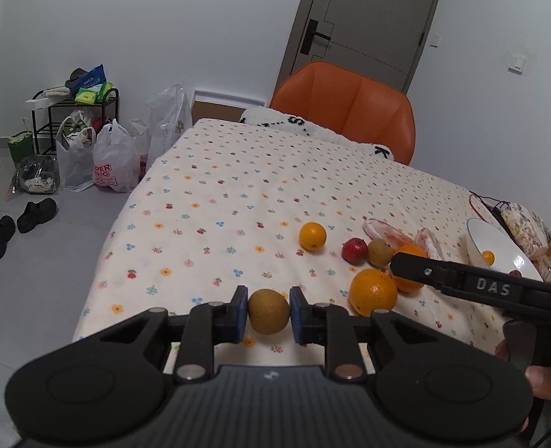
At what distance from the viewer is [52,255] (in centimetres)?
90.2

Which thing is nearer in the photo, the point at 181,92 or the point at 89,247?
the point at 89,247

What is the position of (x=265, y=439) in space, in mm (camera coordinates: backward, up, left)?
(-38, -40, 2)

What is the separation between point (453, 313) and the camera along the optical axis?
22.6 centimetres

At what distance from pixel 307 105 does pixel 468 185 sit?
2.958 ft

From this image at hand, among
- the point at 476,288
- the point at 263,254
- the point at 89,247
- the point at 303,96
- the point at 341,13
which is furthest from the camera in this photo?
the point at 341,13

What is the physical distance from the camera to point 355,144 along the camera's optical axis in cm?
77.8

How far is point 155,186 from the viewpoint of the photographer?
0.263 m

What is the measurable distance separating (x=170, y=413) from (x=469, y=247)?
380 mm

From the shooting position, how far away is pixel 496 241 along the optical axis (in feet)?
1.145

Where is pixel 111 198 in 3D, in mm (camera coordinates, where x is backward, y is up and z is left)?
(-1292, 147, 904)

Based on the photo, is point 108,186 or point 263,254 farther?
point 108,186

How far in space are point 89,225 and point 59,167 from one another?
1.558 ft

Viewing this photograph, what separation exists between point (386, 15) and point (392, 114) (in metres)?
1.146

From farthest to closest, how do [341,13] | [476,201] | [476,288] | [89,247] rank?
[341,13], [89,247], [476,201], [476,288]

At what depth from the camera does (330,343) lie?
0.250 feet

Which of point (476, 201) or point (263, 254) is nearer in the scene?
point (263, 254)

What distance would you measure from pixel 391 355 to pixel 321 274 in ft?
0.521

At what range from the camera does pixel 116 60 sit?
1249 millimetres

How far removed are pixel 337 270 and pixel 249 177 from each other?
160 mm

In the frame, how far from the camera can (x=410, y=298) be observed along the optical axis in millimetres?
229

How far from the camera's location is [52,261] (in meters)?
0.881

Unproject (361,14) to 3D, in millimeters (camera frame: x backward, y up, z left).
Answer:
(-1239, 1305, -540)
